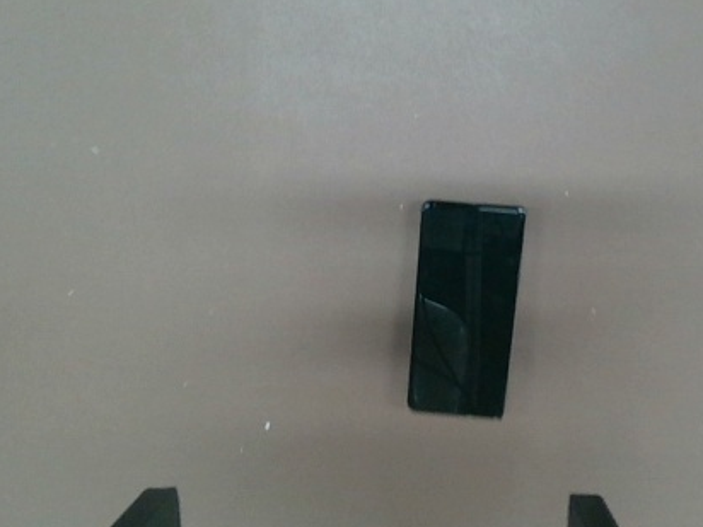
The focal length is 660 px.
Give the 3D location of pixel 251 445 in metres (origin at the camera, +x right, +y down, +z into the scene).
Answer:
(-0.075, 0.141, 0.517)

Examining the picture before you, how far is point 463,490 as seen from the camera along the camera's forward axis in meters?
0.506

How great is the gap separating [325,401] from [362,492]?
0.081 metres

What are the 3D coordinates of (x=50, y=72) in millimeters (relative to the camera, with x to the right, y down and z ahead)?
(-201, -128, 466)

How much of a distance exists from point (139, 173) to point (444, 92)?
0.715ft

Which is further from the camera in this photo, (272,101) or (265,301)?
(265,301)

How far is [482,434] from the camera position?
0.493 metres

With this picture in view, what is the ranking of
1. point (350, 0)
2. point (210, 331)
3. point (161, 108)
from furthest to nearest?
point (210, 331) > point (161, 108) > point (350, 0)

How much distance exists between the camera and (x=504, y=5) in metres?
0.418

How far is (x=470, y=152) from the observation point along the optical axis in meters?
0.444

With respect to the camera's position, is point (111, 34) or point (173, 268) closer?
point (111, 34)

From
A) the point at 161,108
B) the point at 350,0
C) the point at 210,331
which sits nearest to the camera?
the point at 350,0

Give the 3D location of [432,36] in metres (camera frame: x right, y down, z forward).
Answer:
(0.053, -0.148, 0.428)

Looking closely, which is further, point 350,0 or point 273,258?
point 273,258

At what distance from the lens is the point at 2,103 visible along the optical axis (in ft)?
1.560

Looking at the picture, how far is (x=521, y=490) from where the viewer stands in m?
0.500

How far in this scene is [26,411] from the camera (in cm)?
53.2

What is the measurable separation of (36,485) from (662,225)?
1.698 ft

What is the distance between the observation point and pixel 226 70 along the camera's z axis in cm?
45.1

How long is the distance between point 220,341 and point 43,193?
16.1 cm

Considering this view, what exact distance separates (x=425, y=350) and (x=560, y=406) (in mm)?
112

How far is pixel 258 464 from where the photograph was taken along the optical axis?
521 mm

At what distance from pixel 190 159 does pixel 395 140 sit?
142mm
